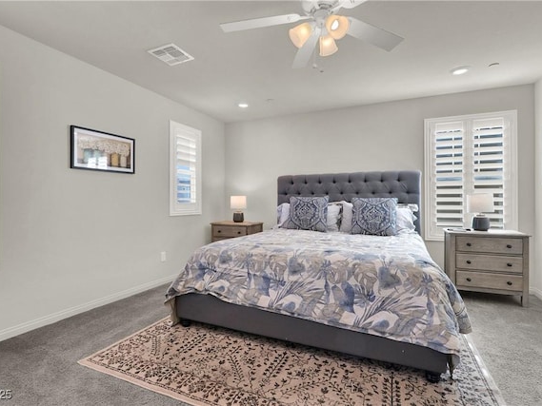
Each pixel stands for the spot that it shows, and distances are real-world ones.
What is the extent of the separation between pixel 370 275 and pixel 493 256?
232 cm

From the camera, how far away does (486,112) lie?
386cm

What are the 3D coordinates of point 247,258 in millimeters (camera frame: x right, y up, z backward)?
(-201, -457, -2390)

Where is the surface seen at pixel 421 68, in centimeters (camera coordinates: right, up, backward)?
(165, 148, -324)

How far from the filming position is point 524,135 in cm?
373

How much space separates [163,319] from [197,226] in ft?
6.74

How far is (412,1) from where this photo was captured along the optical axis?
83.0 inches

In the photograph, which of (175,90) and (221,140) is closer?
(175,90)

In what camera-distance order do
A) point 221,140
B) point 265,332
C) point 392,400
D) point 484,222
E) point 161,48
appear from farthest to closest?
point 221,140 → point 484,222 → point 161,48 → point 265,332 → point 392,400

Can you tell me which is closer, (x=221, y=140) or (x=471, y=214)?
(x=471, y=214)

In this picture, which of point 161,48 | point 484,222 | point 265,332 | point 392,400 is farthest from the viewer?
point 484,222

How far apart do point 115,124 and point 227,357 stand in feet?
9.30

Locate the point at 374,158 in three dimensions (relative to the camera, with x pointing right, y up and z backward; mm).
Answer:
(1554, 673, -4407)

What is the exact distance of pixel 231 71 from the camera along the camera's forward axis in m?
3.23

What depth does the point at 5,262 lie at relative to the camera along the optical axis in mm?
2361

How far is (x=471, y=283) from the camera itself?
3.44m

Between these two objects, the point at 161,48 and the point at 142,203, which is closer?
the point at 161,48

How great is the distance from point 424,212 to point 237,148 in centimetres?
324

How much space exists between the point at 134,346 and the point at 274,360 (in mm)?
1122

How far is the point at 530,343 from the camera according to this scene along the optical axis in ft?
7.88

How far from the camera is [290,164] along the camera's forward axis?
4961mm

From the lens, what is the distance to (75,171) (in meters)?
2.93

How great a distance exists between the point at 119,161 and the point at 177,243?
1.49m
